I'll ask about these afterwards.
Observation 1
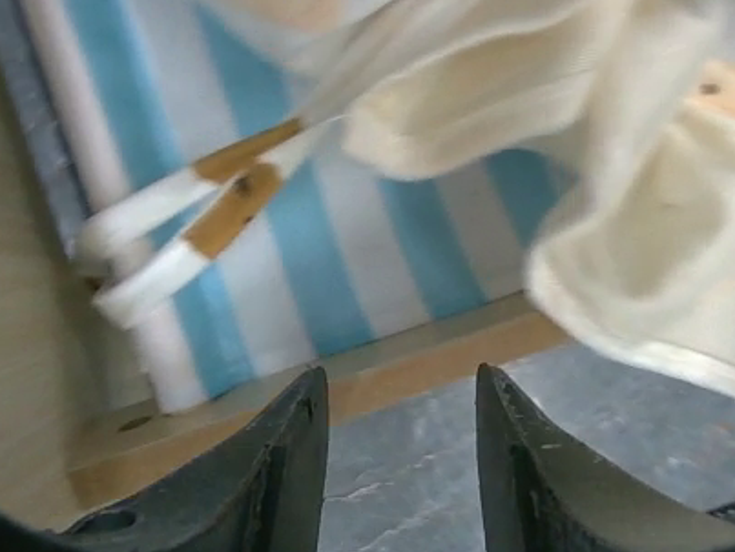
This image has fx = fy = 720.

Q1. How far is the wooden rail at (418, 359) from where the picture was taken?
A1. Its depth is about 20.2 cm.

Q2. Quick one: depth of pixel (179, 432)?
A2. It's about 19.8 cm away.

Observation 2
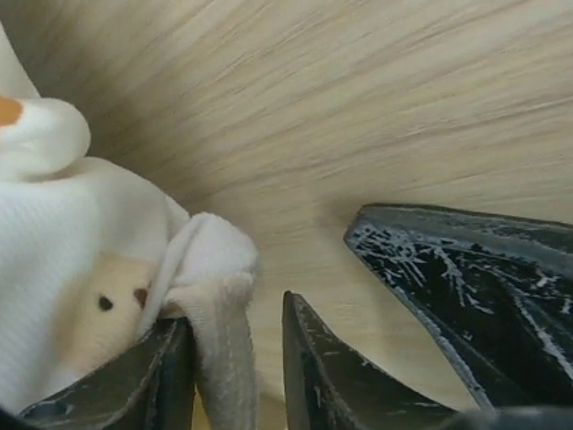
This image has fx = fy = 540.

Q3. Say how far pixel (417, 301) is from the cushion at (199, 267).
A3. 5.0 cm or so.

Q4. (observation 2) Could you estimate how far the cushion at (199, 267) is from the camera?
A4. Somewhere near 11.9 cm.

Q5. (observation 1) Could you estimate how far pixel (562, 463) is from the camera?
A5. I'd say 9.3 cm.

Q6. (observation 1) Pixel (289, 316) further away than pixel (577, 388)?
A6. no

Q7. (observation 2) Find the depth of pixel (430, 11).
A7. It's about 8.8 cm away.

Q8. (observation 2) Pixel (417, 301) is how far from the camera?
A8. The depth is 12.2 cm.

